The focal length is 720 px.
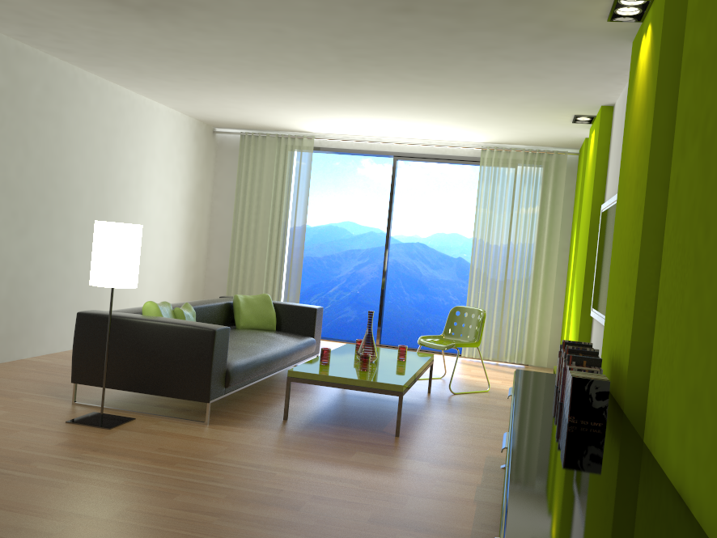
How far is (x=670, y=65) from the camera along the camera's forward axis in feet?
10.8

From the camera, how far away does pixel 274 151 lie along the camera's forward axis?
9.25 metres

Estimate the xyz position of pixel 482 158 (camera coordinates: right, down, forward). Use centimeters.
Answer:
(151, -134, 871)

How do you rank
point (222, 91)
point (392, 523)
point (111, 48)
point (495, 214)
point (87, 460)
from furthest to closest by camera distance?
1. point (495, 214)
2. point (222, 91)
3. point (111, 48)
4. point (87, 460)
5. point (392, 523)

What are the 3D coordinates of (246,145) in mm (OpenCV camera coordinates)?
(-1458, -1613, 9344)

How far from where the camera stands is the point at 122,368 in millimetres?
4745

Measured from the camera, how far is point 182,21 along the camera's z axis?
4.83 meters

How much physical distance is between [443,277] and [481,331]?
844cm

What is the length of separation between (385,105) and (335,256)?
8424mm

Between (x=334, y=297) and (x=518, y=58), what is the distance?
35.0ft

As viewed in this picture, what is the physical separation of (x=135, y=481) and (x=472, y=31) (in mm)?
3230

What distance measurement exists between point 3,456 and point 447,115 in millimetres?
5067

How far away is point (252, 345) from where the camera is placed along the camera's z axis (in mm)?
5801

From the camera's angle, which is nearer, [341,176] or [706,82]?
[706,82]

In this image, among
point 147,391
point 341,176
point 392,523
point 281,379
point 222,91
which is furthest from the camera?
point 341,176

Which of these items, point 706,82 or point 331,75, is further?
point 331,75

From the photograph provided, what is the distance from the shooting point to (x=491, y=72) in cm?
537

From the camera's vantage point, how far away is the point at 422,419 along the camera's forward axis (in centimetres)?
535

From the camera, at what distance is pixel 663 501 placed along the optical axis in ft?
6.74

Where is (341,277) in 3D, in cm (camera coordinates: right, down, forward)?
(-37, 19, 1529)

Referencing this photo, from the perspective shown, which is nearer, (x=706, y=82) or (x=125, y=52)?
(x=706, y=82)

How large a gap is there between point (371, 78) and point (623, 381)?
3.48 m

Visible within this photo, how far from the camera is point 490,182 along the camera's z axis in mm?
8658
